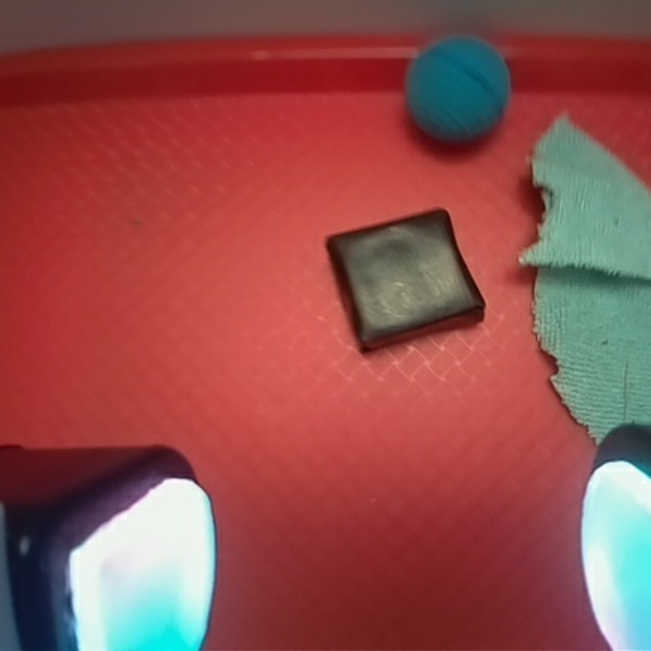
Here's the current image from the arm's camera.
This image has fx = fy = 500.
| the grey-green cloth z-depth | 0.192 metres |
| the grey-green cloth near (635,300)–the blue ball near (458,87) distance | 0.108 metres |
| gripper opening for the black block | 0.045 metres |
